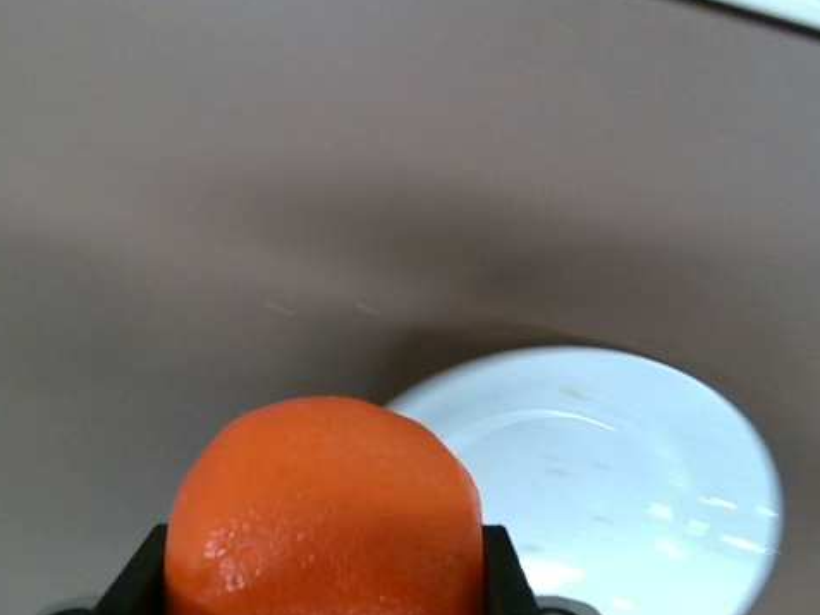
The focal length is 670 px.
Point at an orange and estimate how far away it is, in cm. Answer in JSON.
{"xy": [325, 564], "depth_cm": 11.6}
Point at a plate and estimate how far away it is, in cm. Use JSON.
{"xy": [631, 487], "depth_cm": 33.8}
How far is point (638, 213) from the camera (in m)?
0.30
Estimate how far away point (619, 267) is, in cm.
30.6
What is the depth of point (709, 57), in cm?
27.2
